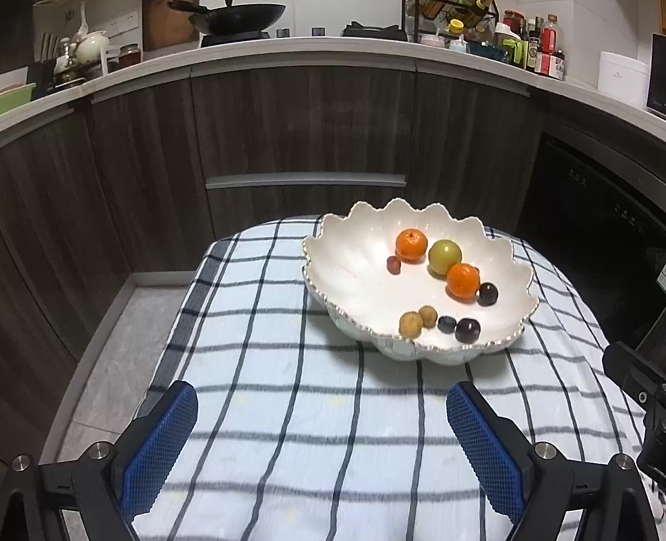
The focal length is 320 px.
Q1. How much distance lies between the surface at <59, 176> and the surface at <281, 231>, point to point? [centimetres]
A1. Around 71 centimetres.

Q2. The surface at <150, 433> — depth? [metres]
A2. Around 0.07 metres.

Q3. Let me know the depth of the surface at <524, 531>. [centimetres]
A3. Around 4 centimetres.

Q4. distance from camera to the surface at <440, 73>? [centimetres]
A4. Around 70 centimetres.

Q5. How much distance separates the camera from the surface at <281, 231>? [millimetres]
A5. Around 518 millimetres.

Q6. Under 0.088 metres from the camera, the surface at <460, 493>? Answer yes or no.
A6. No.

